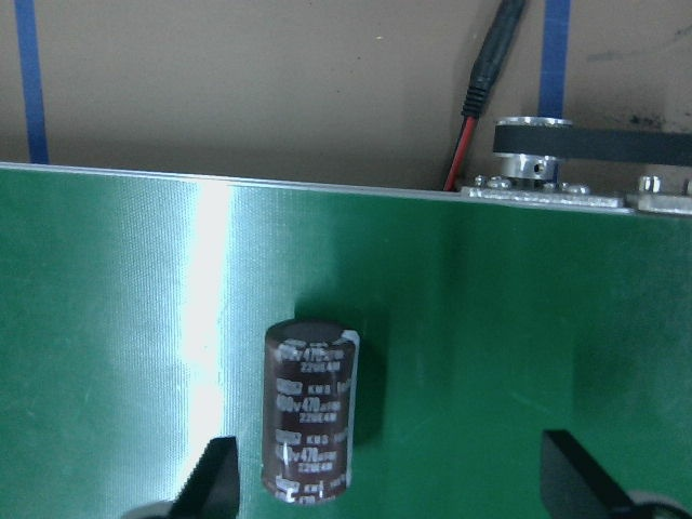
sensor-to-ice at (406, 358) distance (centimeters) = No ice in this image.
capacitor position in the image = (310, 409)
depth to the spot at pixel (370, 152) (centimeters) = 22
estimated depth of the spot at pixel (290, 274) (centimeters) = 17
